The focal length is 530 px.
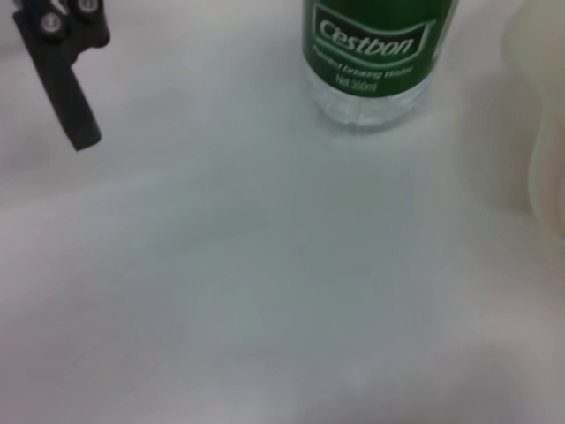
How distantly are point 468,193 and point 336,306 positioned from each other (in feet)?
0.253

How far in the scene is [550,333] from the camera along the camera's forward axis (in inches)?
8.23

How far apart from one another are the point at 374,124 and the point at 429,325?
0.090 m

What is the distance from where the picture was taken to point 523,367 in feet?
0.670

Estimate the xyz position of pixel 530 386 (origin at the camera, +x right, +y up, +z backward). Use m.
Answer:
(0.090, -0.065, -0.201)

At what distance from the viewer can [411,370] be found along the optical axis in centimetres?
20.4

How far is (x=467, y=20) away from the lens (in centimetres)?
27.1

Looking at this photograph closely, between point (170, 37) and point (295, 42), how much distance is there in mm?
63

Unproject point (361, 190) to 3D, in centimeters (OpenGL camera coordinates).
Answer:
(3.2, 1.0, -23.5)

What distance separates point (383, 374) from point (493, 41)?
0.563 feet

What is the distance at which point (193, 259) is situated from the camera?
223 millimetres

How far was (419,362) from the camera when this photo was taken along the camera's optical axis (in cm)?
20.5

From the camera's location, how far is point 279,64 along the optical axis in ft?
0.861

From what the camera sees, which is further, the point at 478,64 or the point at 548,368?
the point at 478,64

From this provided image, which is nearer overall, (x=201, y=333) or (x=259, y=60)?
(x=201, y=333)

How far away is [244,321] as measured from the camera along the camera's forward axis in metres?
0.212

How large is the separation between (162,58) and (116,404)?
160 millimetres

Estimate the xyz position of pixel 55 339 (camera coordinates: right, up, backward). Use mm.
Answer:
(-91, -49, -211)

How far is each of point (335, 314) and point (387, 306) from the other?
2.1 cm

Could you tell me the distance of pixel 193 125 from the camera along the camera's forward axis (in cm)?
24.9

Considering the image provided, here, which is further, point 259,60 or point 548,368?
point 259,60
